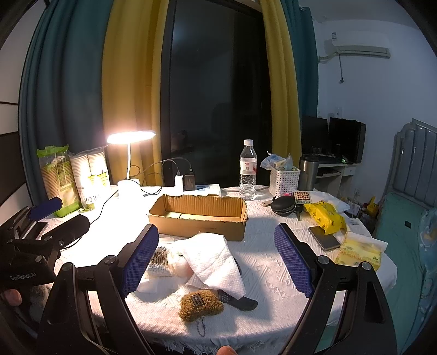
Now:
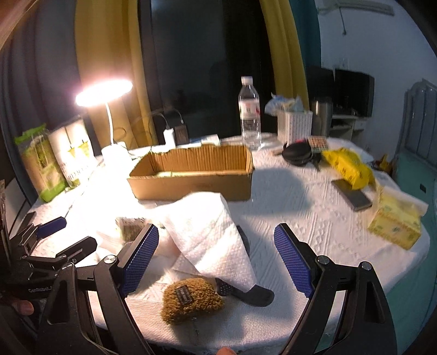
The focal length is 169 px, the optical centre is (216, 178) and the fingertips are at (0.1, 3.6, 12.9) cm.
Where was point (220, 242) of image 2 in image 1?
[221, 268]
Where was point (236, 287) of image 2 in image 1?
[232, 296]
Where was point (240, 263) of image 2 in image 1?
[235, 281]
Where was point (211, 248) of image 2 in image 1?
[215, 271]
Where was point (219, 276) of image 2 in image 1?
[221, 288]
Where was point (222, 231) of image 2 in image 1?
[223, 261]
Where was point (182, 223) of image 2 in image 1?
[194, 254]
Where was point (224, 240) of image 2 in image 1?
[225, 266]
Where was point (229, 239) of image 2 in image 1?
[228, 266]
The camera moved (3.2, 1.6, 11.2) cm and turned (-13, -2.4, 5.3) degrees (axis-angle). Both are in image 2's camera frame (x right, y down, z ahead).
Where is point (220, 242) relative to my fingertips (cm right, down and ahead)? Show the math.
Same point in image 1: (221, 268)
Lens distortion: too large to triangulate
Estimated depth: about 21.0 cm
Right of the camera: about 0.5 cm
Down from the camera: about 8.4 cm
From the fingertips = (right, down, depth) - fingertips = (0.5, 8.4, 21.0) - (0.1, 3.6, 12.9) = (0.4, 4.8, 8.1) cm
If I closed now, would that point be between the fingertips? no
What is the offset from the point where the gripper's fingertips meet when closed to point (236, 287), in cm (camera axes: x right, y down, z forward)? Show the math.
Same point in image 1: (232, 296)
Lens distortion: too large to triangulate
Estimated depth: about 16.0 cm
Right of the camera: about 2.3 cm
Down from the camera: about 12.3 cm
From the fingertips = (right, down, depth) - fingertips = (2.3, 12.3, 16.0) - (0.1, 3.6, 12.9) = (2.2, 8.7, 3.1) cm
If I closed now, would that point be between the fingertips? no
